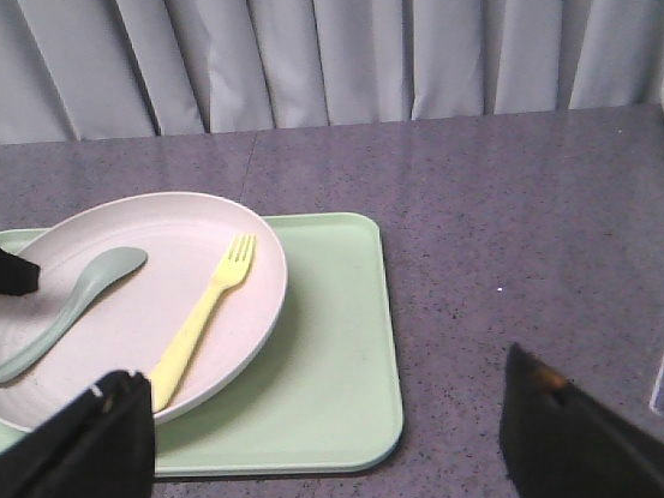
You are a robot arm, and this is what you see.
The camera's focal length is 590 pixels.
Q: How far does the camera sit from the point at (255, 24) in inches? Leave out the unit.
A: 27.2
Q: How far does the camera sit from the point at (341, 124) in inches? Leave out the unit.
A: 29.6
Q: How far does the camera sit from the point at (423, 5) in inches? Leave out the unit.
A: 26.3
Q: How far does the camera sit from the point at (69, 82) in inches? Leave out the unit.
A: 28.0
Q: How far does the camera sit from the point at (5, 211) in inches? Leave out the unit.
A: 24.4
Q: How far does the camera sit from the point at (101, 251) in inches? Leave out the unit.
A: 19.7
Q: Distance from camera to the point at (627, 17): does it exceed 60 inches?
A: Nope.
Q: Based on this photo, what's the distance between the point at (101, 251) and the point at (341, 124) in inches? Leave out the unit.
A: 14.4
